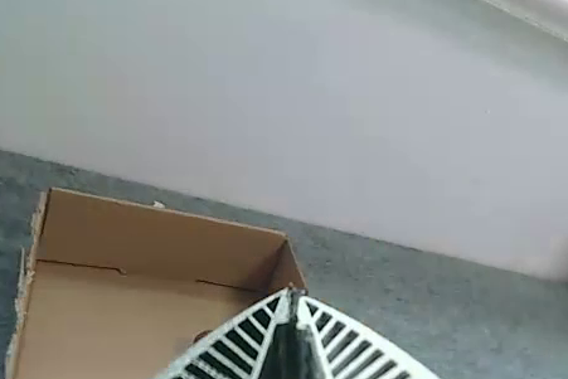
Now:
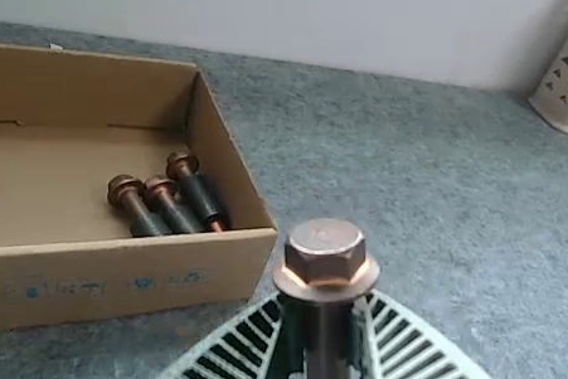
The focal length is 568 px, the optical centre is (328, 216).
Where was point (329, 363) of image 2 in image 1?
moved
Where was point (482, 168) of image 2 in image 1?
[547, 358]
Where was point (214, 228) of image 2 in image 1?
out of view
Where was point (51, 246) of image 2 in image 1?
out of view
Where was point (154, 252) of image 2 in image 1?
out of view
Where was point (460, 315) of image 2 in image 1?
out of view
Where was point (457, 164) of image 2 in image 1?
[522, 352]
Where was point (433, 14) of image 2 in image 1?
[497, 205]
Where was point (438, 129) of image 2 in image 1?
[501, 313]
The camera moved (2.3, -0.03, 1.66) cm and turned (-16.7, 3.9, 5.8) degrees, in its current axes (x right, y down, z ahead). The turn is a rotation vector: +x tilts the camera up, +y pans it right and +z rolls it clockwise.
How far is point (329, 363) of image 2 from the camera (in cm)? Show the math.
In image 1: it moved, so can't triangulate
Depth ~ 12.0 cm
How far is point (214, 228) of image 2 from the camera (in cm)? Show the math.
In image 1: out of view, so can't triangulate
Depth ~ 31.1 cm
